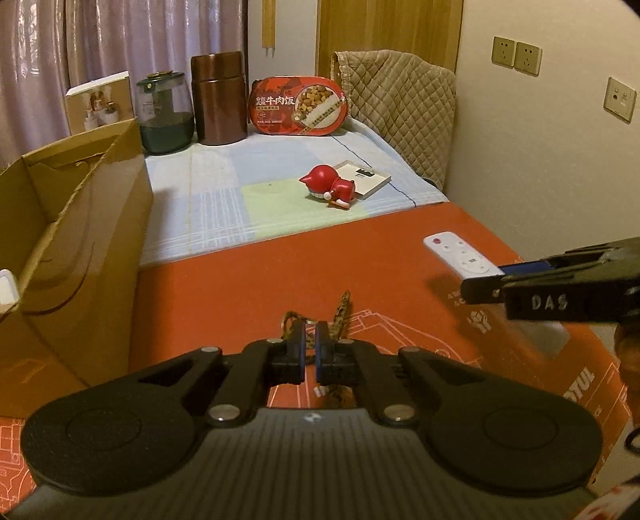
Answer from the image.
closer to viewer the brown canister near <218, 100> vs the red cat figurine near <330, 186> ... the red cat figurine
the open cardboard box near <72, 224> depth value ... 0.145 m
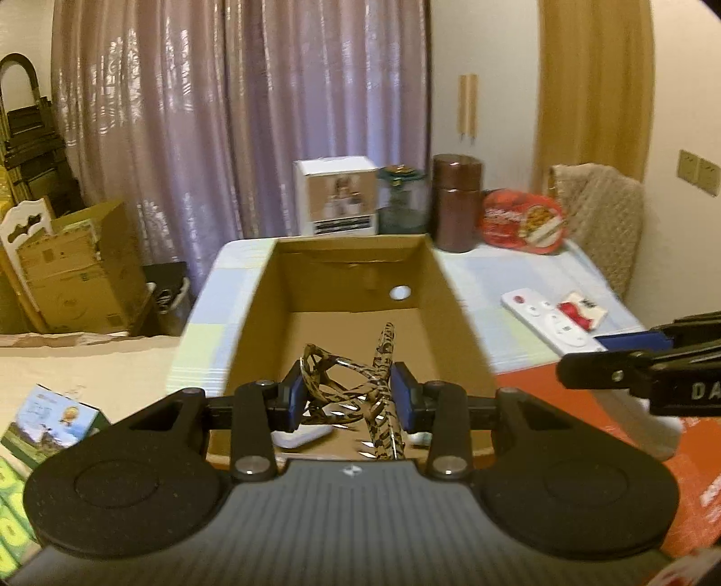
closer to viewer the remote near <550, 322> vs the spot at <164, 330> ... the remote near <550, 322>
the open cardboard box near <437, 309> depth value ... 0.413 m
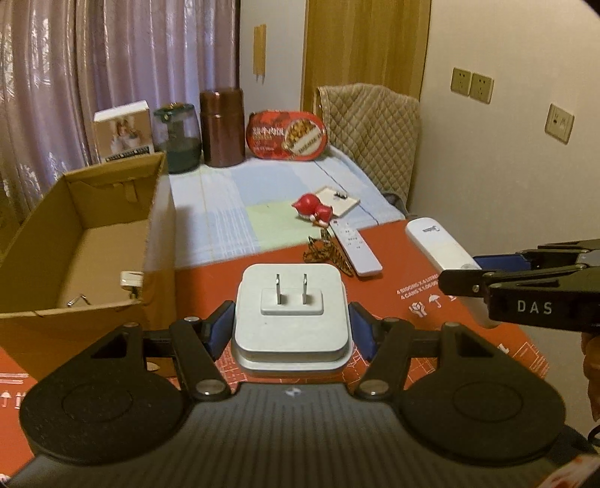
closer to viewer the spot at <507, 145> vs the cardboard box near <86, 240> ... the cardboard box near <86, 240>
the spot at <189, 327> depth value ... 0.094 m
